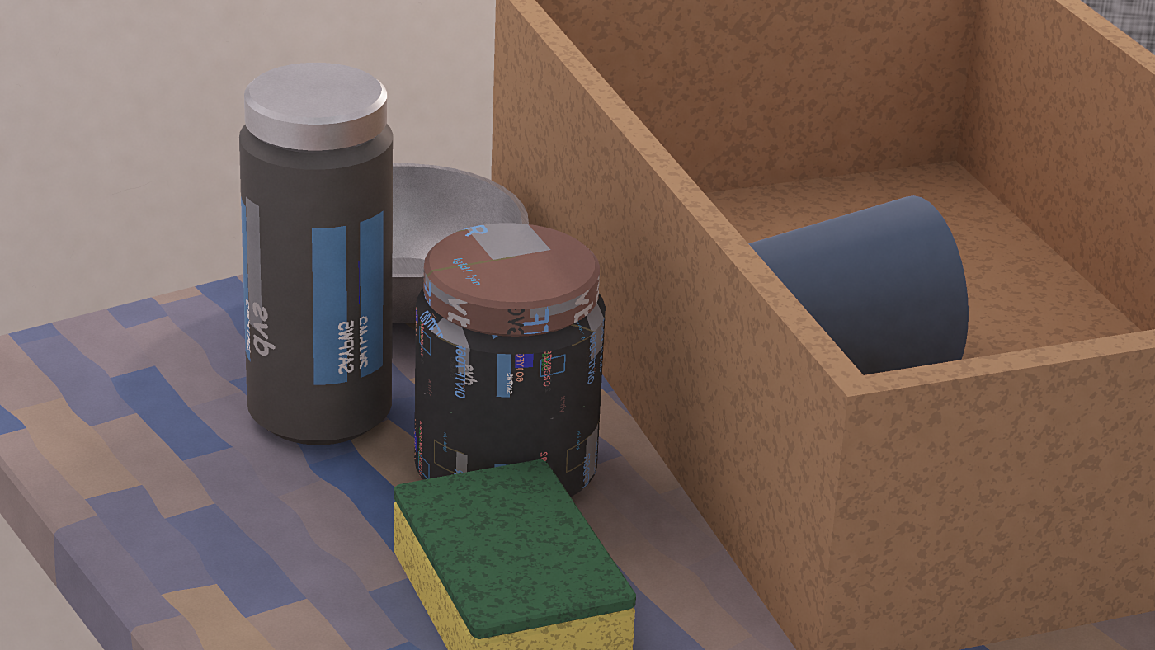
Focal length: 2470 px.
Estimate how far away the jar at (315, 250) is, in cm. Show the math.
Real size ≈ 15.6 cm
Edge pixels: (315, 63), (315, 445)
Size in the image = 445 - 63 = 382 px
Depth = focal length * real size / size in the image = 2470 * 15.6 / 382 = 100.9 cm
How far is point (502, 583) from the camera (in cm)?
88.9
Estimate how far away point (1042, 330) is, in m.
1.12
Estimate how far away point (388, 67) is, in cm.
158.3
